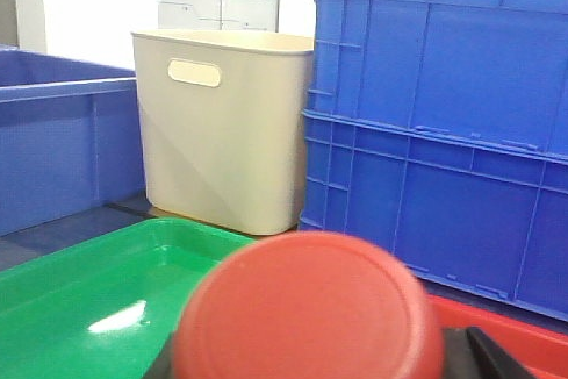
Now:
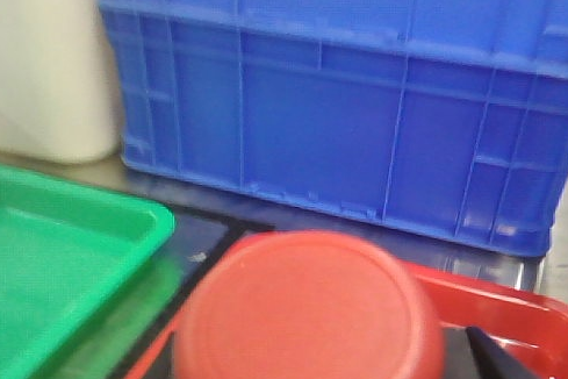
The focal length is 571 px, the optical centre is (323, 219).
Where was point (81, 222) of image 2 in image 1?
hidden
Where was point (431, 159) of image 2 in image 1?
[560, 249]
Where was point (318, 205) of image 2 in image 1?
[456, 283]
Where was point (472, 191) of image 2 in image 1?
out of view
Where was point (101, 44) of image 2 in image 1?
[298, 146]
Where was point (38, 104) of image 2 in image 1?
[245, 185]
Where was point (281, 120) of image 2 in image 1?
[433, 209]
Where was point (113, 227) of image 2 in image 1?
hidden
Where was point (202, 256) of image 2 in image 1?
hidden
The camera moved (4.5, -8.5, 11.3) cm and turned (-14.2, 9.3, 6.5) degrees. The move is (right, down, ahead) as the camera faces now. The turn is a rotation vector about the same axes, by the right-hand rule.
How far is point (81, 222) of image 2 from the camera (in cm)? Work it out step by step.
In image 1: hidden, so can't triangulate
Depth by eye: about 48.5 cm
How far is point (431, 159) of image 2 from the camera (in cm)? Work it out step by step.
In image 1: (560, 249)
Lens distortion: small
Corrected for the turn = (560, 249) rotated by (14.2, -9.3, -6.5) degrees = (455, 87)
Disparity in y = 87 - 159 = -72 px
Pixels from centre = 87 - 219 = -132 px
Depth = (focal length * move down - pixels from centre * move ahead) / disparity = (571 * (-8.5) - (-132) * 11.3) / (-72) = (-4853.5 - (-1491.6)) / (-72) = -3361.9 / (-72) = 46.7 cm
